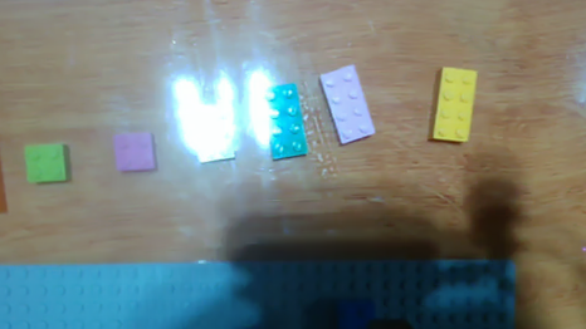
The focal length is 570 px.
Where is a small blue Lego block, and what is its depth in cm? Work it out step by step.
Position in the image: (288, 136)
Edges: (279, 85), (290, 156)
Size in the image = √((290 - 279)² + (156 - 85)²) = 72 px
Physical size ≈ 3.2 cm
Distance from the camera = focal length × physical size / size in the image = 570 × 3.2 / 72 = 25.3 cm
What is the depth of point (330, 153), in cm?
26.5
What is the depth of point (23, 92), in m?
0.252
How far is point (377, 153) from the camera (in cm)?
26.7
